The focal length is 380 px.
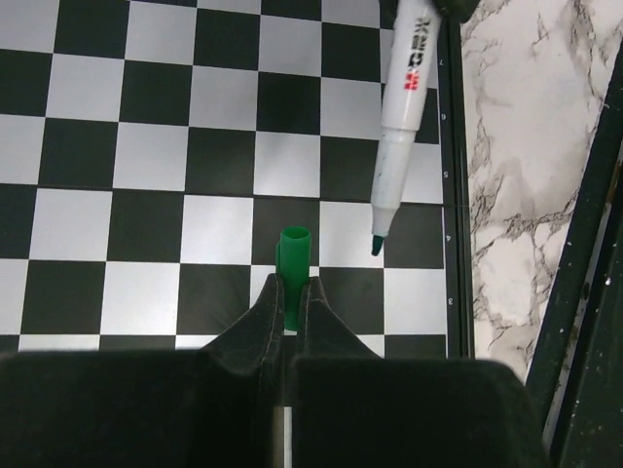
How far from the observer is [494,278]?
23.9cm

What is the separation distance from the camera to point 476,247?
0.787 feet

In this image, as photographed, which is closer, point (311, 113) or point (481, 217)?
point (311, 113)

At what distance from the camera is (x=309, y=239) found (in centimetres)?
13.6

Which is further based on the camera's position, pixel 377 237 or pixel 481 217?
pixel 481 217

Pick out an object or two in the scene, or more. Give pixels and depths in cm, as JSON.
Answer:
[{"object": "green cap", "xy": [294, 255], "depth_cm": 13.5}, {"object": "chessboard", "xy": [147, 146], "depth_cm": 19.8}, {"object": "marker", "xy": [408, 108], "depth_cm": 9.1}]

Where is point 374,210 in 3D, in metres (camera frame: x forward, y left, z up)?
(0.104, -0.016, 0.008)

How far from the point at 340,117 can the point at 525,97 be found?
0.141 metres

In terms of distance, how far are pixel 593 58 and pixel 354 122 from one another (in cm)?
19.9

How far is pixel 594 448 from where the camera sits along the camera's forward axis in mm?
234

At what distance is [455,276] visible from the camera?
214 mm

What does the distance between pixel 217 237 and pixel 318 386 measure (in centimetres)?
17.4

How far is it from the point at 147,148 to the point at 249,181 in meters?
0.056

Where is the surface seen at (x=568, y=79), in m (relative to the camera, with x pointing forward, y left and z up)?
(0.268, -0.181, 0.113)

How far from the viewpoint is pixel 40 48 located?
0.198 metres

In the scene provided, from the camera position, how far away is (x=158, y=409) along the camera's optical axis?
1.18 inches

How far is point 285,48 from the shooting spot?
21.7 cm

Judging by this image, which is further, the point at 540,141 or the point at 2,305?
the point at 540,141
